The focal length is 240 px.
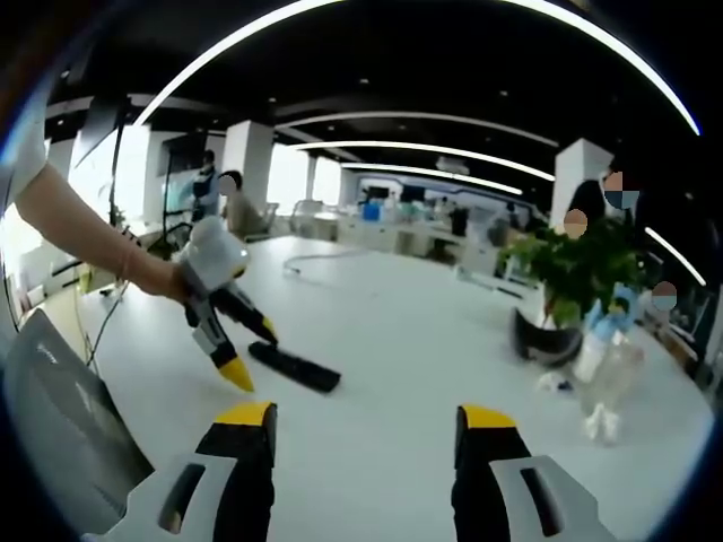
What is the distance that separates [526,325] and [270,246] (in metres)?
1.049

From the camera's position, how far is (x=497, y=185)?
13.814 ft

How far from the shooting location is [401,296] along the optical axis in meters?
0.645

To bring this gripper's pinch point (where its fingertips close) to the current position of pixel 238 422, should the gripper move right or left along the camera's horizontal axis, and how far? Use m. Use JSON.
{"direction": "left", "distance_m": 0.064}

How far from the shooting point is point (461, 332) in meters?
0.480

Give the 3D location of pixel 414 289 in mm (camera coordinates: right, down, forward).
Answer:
(154, -3, 712)

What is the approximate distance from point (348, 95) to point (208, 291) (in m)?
3.421

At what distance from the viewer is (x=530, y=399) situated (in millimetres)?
283

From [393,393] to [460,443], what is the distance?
0.234 m

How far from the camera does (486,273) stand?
2423mm

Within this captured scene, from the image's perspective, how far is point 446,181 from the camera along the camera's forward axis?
14.698ft

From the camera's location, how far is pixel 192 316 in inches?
9.08

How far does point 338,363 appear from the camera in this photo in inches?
13.86

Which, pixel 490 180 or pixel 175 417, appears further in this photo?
pixel 490 180

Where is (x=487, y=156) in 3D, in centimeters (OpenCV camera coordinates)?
(239.8, -259.4, 362.2)

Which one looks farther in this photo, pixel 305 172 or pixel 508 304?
pixel 305 172

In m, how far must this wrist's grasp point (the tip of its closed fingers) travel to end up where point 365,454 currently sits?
0.140

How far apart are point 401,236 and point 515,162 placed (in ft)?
10.516

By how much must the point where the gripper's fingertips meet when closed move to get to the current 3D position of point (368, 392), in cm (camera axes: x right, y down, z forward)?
(-0.3, 8.1, 17.2)

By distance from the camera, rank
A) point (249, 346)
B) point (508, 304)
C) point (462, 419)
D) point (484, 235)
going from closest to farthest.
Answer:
point (462, 419) < point (249, 346) < point (508, 304) < point (484, 235)

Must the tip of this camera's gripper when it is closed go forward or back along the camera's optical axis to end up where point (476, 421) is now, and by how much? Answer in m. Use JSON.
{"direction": "back", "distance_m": 0.043}

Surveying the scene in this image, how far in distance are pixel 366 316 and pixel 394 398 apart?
0.236 m

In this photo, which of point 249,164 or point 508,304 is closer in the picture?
point 508,304

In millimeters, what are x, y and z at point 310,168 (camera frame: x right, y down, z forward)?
(-1143, -2642, 4610)

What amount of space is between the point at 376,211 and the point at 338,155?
247.4 centimetres

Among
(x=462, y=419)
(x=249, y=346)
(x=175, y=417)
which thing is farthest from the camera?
(x=249, y=346)

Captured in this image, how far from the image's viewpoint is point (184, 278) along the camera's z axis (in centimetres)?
21.5
